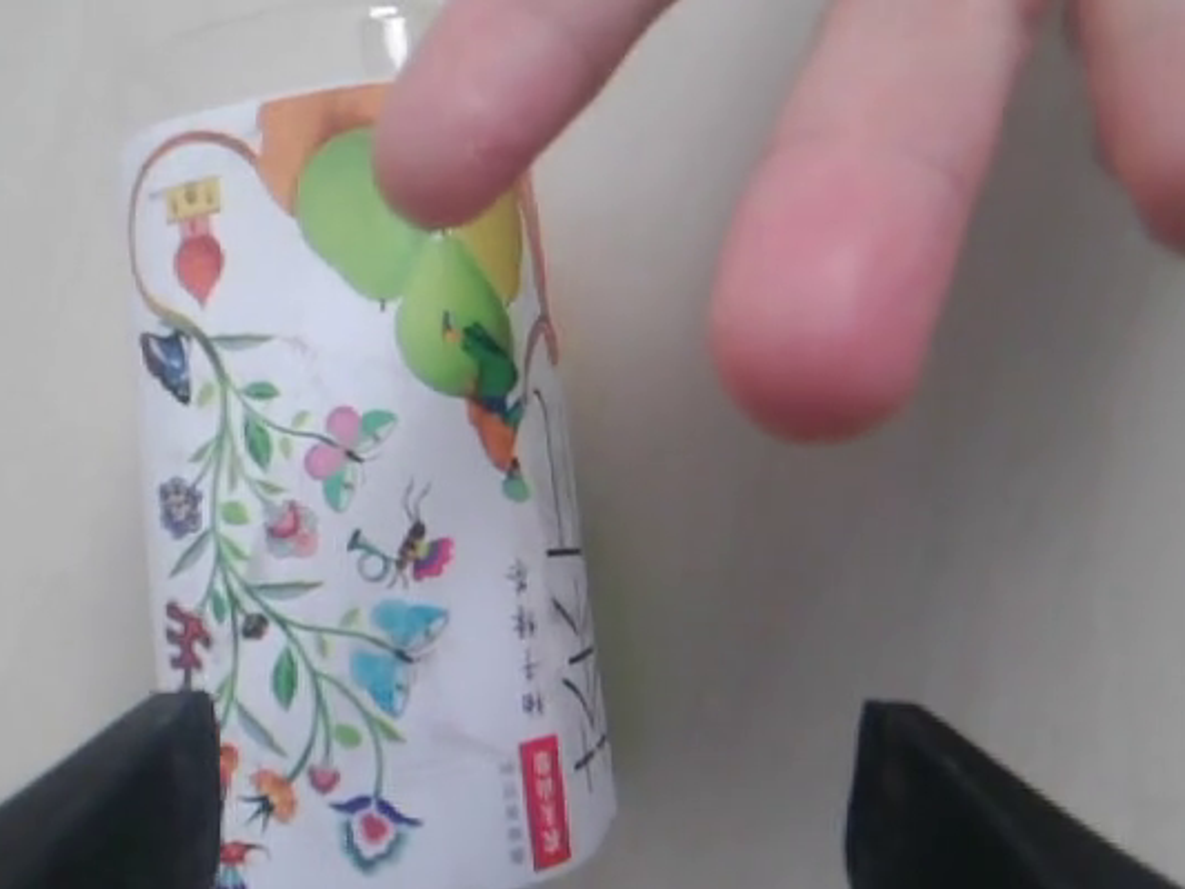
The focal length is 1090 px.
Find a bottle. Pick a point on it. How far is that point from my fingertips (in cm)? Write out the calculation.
Where the fingertips would meet: at (551, 775), depth ≈ 12.0 cm
Bottle: at (387, 578), depth ≈ 14.4 cm
Ahead = object depth - fingertip depth = 14.4 - 12.0 = 2.4 cm
Right of the fingertips ≈ -2.1 cm
Down from the fingertips ≈ -1.9 cm
Straight-line distance = sqrt(ahead^2 + right^2 + down^2) = sqrt(2.4^2 + (-2.1)^2 + (-1.9)^2) = 3.7 cm
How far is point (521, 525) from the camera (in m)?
0.150
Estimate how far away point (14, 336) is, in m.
0.232
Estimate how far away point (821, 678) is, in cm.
18.9
